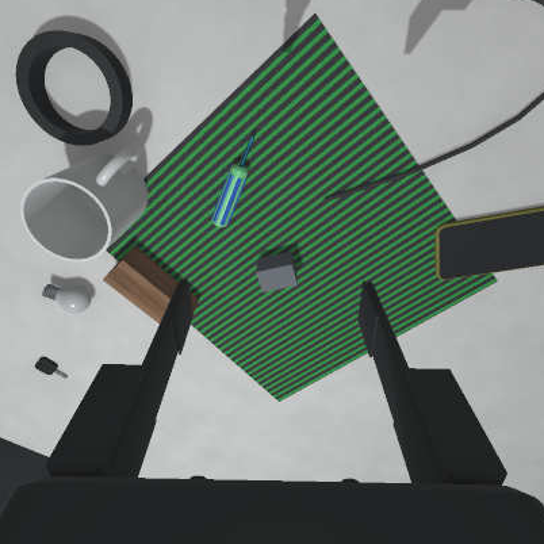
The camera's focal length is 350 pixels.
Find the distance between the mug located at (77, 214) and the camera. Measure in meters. about 0.378 m
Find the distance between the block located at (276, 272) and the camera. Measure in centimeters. about 39.6 cm
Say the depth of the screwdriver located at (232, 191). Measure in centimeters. about 36.2 cm
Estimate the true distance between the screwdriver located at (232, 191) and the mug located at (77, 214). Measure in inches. about 6.8 in
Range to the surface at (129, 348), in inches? about 20.0 in
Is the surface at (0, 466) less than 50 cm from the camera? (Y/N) N
